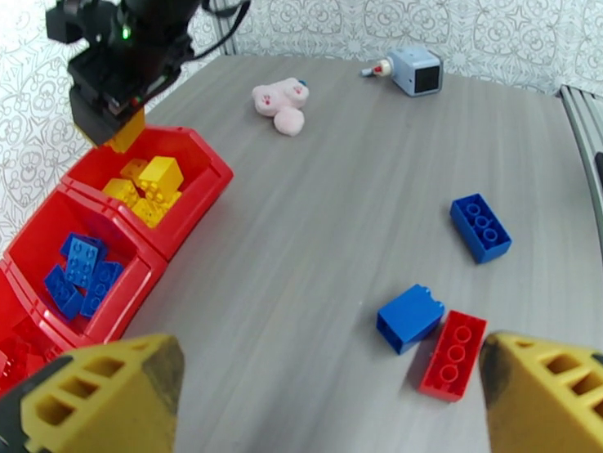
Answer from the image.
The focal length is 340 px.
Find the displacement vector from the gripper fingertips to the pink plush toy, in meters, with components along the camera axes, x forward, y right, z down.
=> (0.349, -0.057, -0.167)
